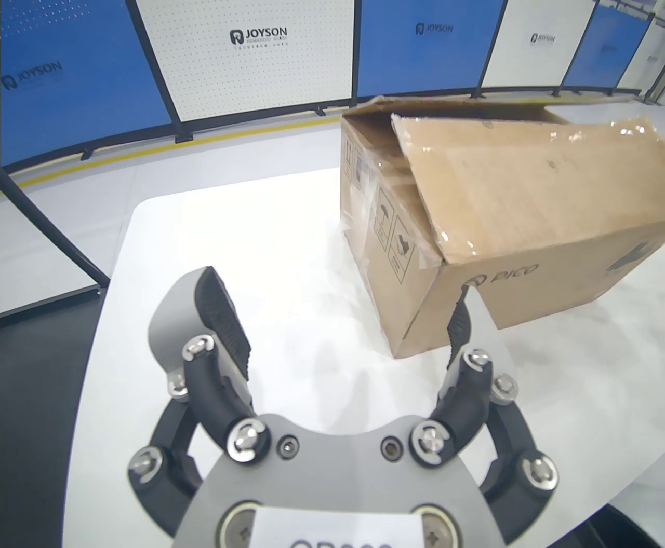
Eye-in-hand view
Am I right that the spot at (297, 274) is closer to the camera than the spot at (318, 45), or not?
yes
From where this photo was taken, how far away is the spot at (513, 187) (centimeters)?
17.6 cm
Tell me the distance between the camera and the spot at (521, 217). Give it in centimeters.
16.7 cm
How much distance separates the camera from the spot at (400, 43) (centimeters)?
205.2 cm
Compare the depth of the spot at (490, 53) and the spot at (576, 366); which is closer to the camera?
the spot at (576, 366)
